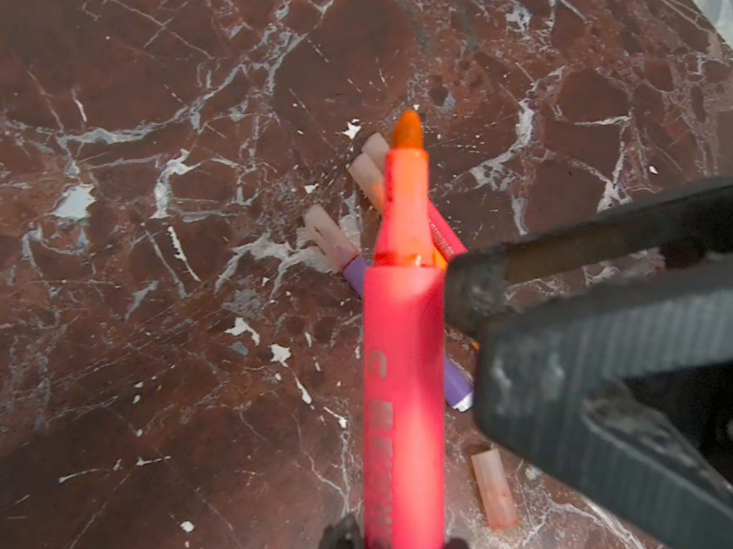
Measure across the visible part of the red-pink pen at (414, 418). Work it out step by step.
True size ≈ 1.4 cm
Edges: (363, 418), (443, 418)
Apparent size = 443 − 363 = 80 px
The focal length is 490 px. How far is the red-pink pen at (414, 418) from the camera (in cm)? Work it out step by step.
Depth = focal length × true size ÷ apparent size = 490 × 1.4 ÷ 80 = 8.6 cm
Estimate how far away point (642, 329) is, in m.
0.063
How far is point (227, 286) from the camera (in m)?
0.256
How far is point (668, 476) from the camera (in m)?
0.066
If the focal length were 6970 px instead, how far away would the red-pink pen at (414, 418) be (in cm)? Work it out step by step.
Depth = focal length × true size ÷ apparent size = 6970 × 1.4 ÷ 80 = 122.0 cm
